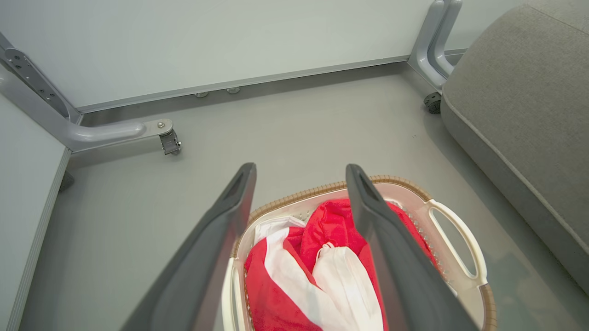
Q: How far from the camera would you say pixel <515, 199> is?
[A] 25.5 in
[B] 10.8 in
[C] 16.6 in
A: C
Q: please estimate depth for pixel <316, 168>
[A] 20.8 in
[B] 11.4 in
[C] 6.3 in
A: A
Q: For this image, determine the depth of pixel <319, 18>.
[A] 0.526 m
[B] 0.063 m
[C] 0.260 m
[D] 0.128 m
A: A
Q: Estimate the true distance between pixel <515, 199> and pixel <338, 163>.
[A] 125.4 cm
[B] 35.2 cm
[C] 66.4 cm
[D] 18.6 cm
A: B
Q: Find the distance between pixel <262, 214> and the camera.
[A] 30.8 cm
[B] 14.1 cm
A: A
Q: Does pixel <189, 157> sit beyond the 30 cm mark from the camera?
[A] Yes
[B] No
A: A
